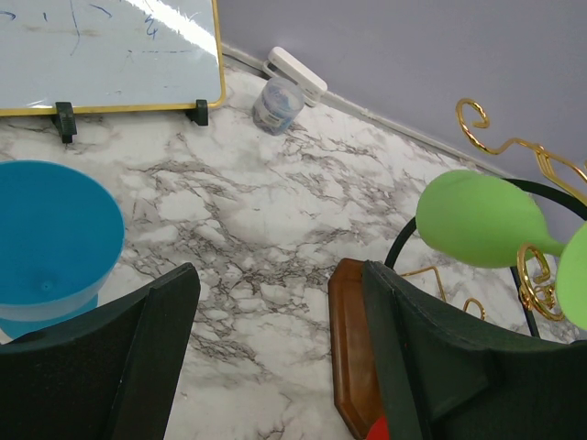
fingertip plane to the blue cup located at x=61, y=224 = 0.075 m
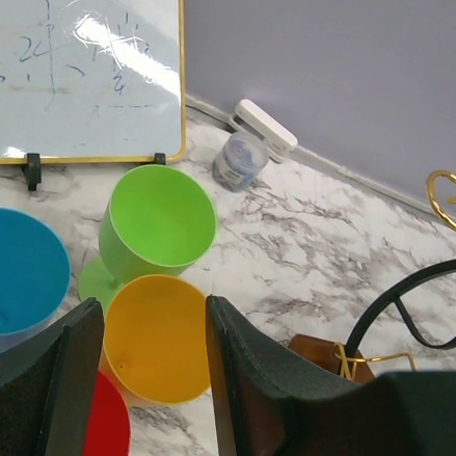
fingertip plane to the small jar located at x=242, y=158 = 0.338 m
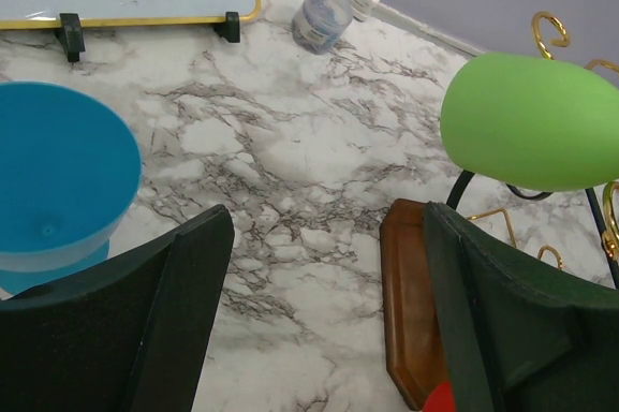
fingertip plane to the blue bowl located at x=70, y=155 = 0.074 m
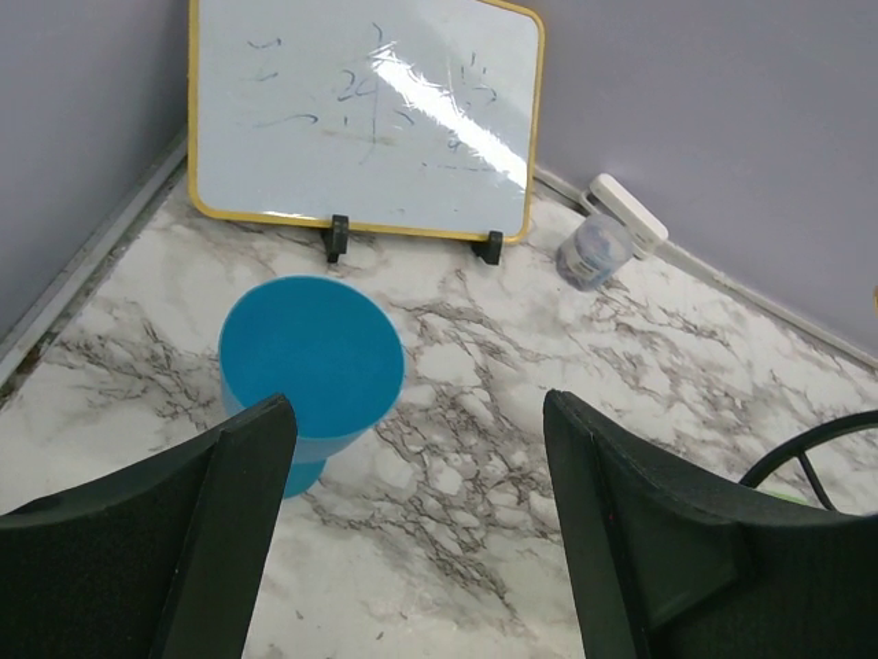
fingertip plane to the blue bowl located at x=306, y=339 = 0.108 m
